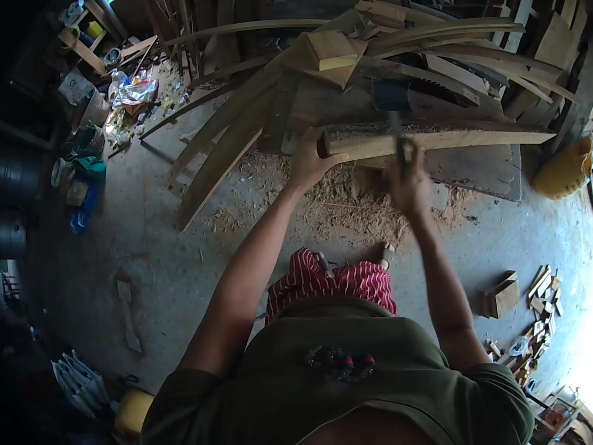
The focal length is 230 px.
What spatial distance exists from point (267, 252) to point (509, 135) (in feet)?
2.11

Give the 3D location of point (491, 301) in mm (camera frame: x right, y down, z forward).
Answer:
(1286, 536, 1037)

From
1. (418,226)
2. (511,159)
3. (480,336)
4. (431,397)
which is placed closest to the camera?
(431,397)

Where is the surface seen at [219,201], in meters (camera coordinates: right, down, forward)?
(-0.497, -0.133, 1.397)

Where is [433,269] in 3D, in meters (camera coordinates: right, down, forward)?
(0.223, 0.078, 0.321)

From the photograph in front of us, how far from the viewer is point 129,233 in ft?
4.73

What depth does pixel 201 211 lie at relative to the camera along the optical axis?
1.38m

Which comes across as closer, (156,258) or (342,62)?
(342,62)

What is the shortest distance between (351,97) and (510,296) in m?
1.57

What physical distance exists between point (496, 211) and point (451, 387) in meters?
1.69

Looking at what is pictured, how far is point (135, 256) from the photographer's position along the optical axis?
143.0 centimetres

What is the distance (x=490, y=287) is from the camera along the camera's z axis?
1129 millimetres

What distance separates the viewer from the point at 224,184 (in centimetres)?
138.9

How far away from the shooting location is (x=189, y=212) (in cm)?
123.3

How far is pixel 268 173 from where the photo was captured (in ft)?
4.54

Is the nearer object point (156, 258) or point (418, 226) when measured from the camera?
point (418, 226)

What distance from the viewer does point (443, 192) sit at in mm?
1147

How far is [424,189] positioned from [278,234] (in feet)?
0.84

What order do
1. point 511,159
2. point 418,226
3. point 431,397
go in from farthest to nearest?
point 511,159 > point 418,226 > point 431,397

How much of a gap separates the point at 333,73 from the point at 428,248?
1.530 feet

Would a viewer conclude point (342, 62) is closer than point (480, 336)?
Yes

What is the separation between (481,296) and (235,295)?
5.371ft

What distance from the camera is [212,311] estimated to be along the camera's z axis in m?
0.28
